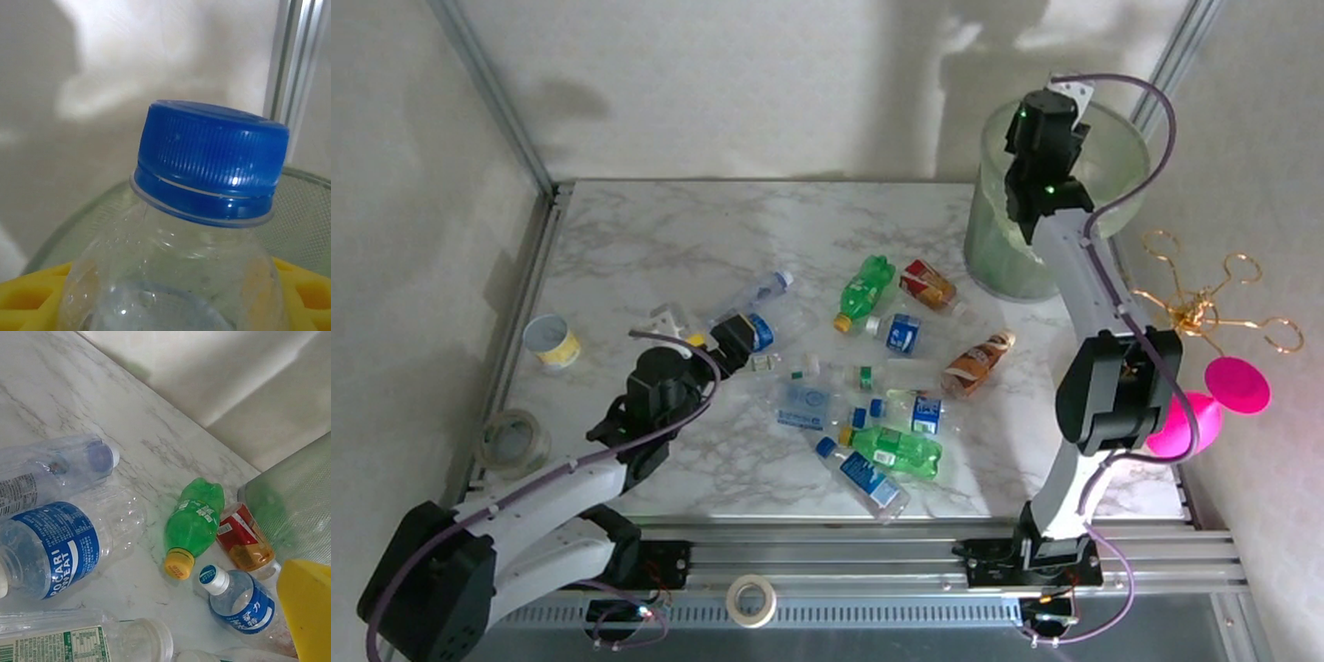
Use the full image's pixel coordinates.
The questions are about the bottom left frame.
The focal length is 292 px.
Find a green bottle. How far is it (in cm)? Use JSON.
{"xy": [193, 521], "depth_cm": 34.0}
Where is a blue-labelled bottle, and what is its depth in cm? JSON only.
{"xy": [51, 547], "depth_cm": 18.7}
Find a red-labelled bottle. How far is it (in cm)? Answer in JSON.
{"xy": [245, 539], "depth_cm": 42.0}
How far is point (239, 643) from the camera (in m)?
0.37
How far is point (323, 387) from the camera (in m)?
0.59
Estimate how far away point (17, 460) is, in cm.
21.6
